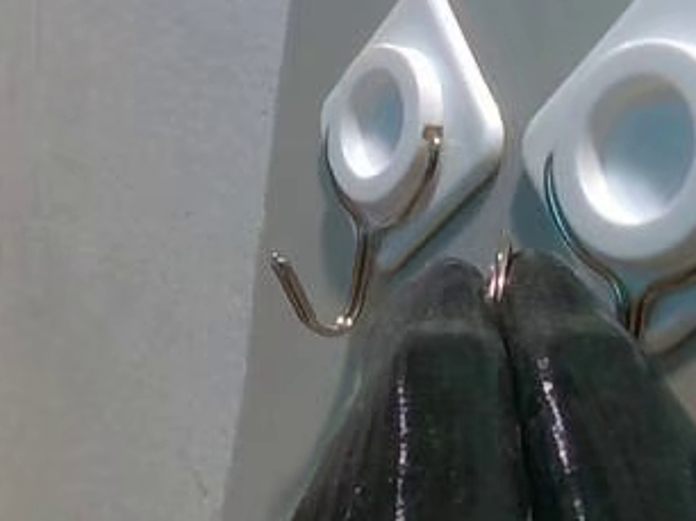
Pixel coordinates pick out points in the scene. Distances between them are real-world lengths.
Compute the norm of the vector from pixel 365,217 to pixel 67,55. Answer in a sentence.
The straight-line distance between pixel 365,217 and pixel 67,55 is 21.8 cm.
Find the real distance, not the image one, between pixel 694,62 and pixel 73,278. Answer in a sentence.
The Euclidean distance from pixel 694,62 to pixel 73,278 measures 25.9 cm.
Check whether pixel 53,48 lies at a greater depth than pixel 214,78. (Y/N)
Y.
